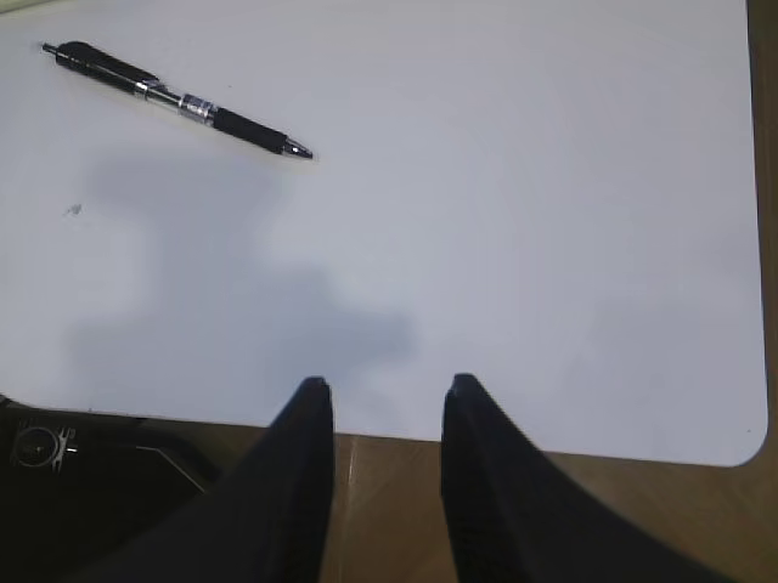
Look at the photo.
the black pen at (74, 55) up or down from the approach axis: up
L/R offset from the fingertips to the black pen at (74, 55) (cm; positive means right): -15
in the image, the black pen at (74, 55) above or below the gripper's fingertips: above
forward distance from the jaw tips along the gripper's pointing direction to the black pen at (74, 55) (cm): 23
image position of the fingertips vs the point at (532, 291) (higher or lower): lower
